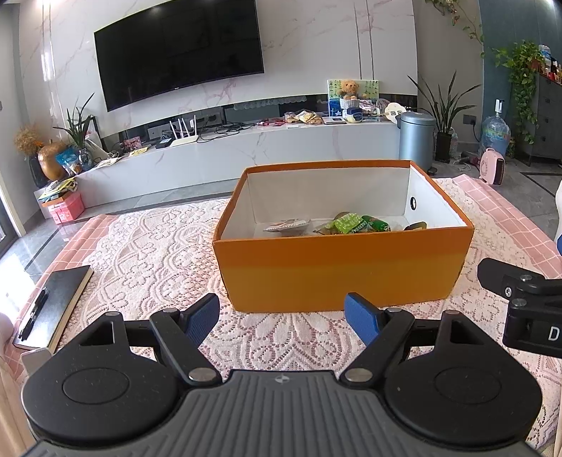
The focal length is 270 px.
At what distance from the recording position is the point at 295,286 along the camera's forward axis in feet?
0.949

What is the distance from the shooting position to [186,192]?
1.683 meters

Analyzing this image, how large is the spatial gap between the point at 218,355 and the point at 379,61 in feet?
6.603

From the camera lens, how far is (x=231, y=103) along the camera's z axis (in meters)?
1.708

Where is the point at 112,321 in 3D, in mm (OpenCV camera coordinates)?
(-60, 33, 77)

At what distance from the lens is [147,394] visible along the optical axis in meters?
0.048

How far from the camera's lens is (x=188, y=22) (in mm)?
1251

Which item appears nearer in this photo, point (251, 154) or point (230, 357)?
point (230, 357)

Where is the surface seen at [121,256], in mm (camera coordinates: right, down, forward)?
(-315, 54, 454)

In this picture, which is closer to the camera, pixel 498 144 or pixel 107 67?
pixel 107 67

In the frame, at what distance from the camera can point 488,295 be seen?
283 millimetres

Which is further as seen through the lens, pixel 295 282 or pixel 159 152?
pixel 159 152

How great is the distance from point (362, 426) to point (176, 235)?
0.506 metres

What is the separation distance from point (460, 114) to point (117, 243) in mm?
2498

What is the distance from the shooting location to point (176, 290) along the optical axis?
36.8 centimetres

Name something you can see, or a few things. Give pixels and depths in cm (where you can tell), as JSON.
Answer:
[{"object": "lace-covered bench", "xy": [156, 246]}, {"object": "orange box", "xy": [337, 271], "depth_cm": 27.3}]

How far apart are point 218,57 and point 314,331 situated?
172.0 centimetres

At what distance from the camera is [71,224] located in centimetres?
160.6
